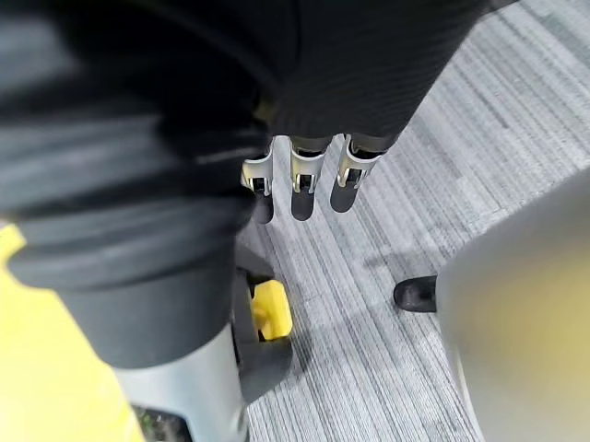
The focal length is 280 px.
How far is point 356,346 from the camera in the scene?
0.554 m

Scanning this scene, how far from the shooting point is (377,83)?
0.063m

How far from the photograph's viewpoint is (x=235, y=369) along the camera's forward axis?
0.070 m

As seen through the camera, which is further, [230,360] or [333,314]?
[333,314]

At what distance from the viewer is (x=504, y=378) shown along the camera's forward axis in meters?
0.097

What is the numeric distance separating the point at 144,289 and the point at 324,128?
6.5cm

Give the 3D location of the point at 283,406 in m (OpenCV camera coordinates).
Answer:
(-0.007, 0.359, 0.579)

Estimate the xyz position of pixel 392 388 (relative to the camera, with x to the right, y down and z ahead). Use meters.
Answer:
(0.195, 0.288, 0.518)

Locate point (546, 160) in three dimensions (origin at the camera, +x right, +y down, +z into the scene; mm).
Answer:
(485, -136, 515)

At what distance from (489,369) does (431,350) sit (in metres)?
0.478

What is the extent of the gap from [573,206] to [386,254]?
1.642 ft

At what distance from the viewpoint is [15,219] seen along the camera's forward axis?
41 millimetres

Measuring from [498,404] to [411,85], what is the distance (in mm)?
113

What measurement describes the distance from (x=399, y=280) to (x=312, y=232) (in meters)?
0.208

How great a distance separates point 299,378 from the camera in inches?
22.78

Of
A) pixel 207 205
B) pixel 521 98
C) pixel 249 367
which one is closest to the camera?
pixel 207 205

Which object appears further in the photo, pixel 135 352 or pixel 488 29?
pixel 488 29

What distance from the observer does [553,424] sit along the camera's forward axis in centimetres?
8.6

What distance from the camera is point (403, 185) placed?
593 millimetres

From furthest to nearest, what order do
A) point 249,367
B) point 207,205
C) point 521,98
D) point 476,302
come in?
point 521,98 → point 249,367 → point 476,302 → point 207,205

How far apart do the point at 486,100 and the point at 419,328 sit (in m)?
0.486

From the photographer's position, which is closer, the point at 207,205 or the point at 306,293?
the point at 207,205

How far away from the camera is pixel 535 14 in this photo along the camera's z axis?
58.0 cm
